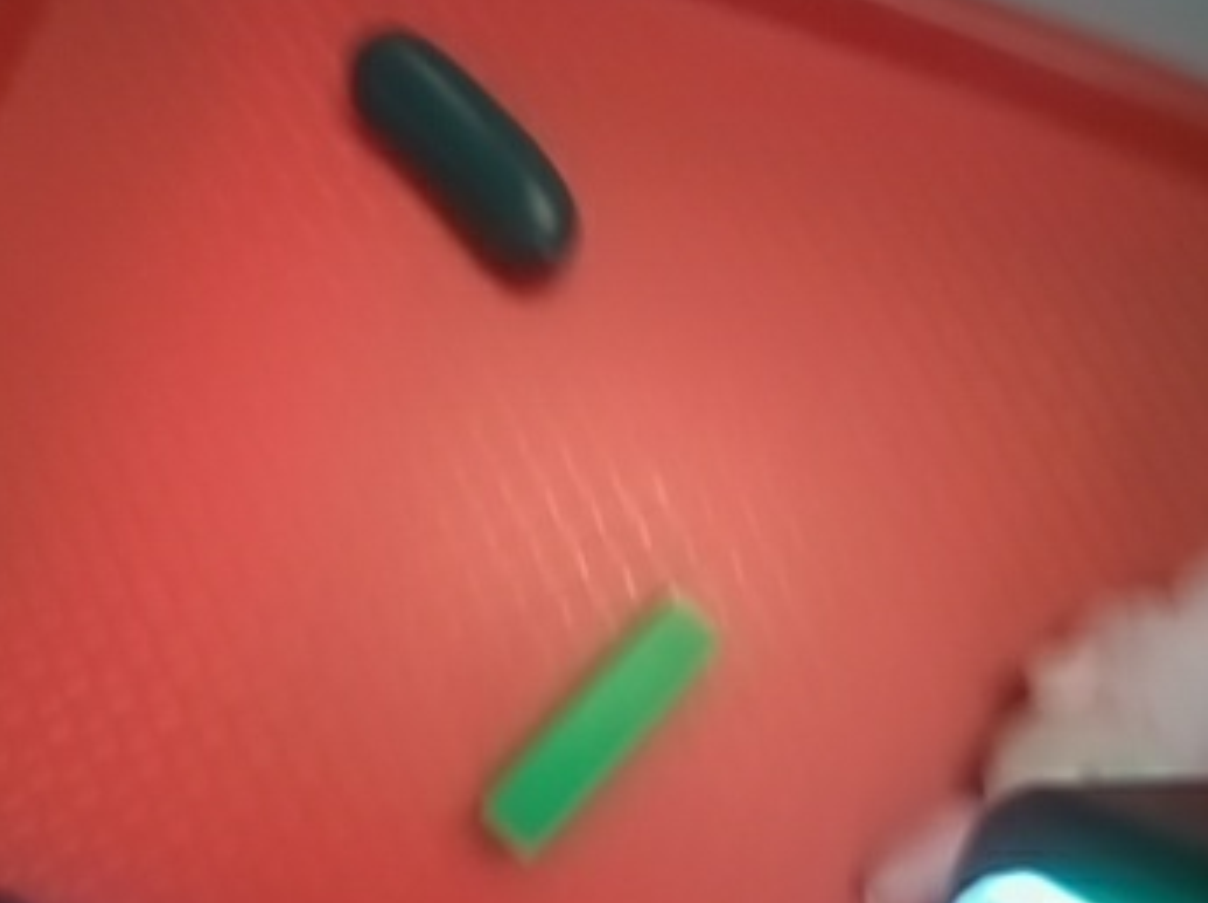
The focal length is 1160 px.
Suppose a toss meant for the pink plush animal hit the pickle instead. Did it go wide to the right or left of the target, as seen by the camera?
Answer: left
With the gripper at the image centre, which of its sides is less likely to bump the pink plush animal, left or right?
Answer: left
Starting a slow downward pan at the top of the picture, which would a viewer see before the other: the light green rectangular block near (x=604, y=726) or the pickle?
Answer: the pickle
